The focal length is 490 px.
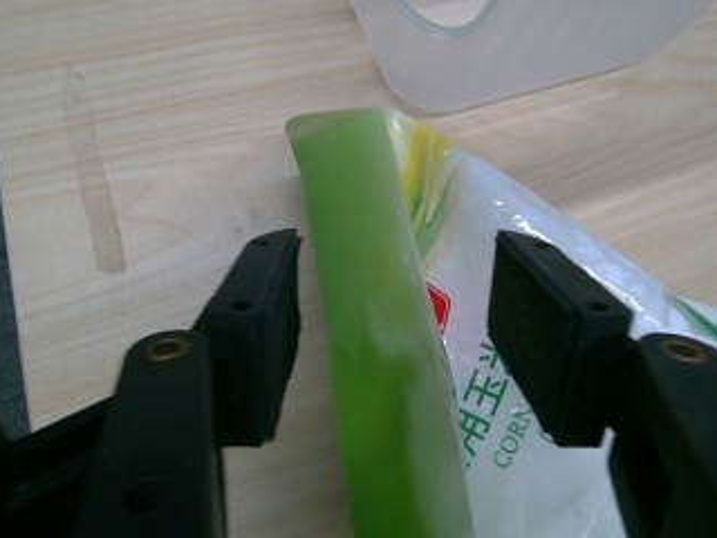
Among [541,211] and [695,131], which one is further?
[695,131]

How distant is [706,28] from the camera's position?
8.86 inches

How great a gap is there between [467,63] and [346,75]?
0.058 metres

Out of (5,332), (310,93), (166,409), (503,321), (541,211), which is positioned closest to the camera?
(166,409)

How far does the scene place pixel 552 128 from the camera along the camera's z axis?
200mm

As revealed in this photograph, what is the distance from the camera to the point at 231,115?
190 millimetres

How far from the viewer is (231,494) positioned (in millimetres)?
148

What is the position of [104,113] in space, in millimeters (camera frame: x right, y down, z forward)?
(-97, -60, 186)

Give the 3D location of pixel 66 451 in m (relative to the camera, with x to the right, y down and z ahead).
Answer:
(-0.041, 0.025, 0.068)

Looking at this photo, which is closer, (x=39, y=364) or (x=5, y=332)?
(x=39, y=364)

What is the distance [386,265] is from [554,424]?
2.16 inches

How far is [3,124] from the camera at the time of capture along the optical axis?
0.593 ft

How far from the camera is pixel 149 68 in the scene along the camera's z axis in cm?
19.3

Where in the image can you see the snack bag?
(382, 370)

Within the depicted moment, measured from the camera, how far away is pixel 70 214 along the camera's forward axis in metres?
0.172

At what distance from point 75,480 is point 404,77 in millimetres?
155

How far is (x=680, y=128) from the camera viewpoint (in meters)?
0.206
